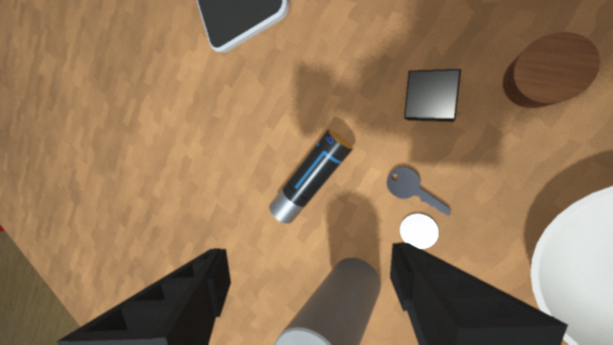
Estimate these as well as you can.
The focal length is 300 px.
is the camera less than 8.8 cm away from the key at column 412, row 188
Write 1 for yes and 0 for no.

0

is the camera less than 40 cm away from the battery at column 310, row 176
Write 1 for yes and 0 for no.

1

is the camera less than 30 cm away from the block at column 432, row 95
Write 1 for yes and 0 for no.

1

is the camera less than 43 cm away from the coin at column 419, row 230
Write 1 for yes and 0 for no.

1

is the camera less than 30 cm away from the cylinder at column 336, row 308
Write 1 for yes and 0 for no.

1

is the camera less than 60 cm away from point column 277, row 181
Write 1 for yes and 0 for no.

1

